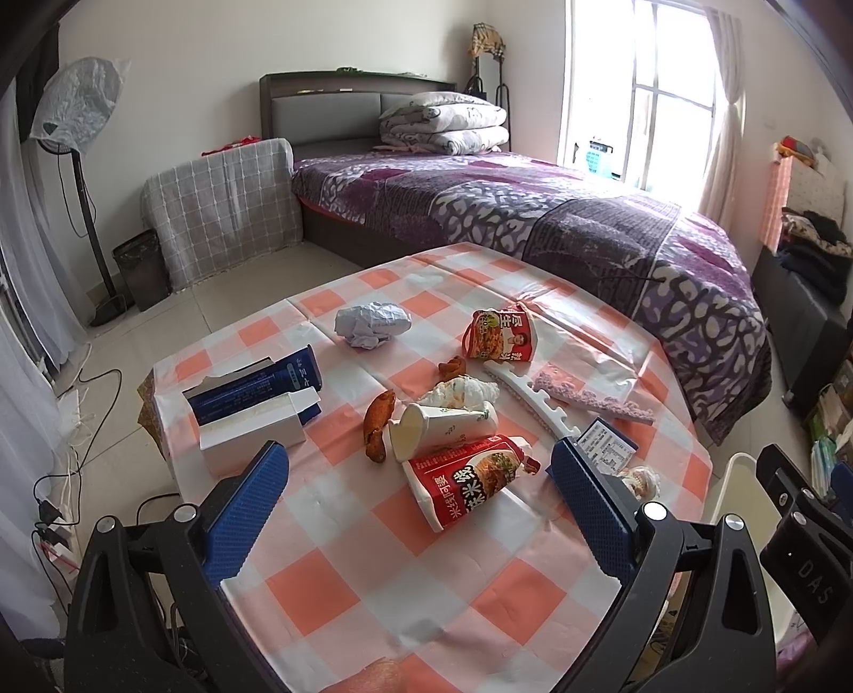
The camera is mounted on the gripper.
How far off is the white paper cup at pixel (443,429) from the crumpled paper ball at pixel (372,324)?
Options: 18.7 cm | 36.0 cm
18.7 cm
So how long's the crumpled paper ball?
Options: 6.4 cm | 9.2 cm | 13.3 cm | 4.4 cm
9.2 cm
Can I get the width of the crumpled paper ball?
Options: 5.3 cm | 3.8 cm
5.3 cm
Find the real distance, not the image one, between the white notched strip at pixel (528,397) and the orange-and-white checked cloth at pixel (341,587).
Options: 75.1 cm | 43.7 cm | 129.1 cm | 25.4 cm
25.4 cm
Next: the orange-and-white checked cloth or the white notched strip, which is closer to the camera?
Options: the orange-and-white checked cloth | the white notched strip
the orange-and-white checked cloth
